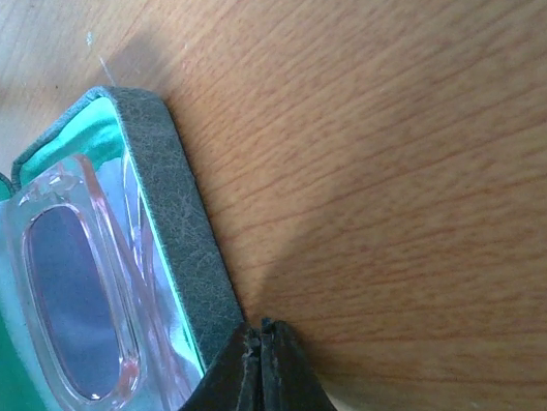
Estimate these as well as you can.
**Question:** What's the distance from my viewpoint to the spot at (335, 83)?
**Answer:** Roughly 6.8 centimeters.

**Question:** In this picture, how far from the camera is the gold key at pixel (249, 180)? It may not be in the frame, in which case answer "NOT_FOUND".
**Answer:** NOT_FOUND

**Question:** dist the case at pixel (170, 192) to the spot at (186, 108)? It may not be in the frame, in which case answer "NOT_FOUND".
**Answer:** The distance is about 2.1 centimeters.

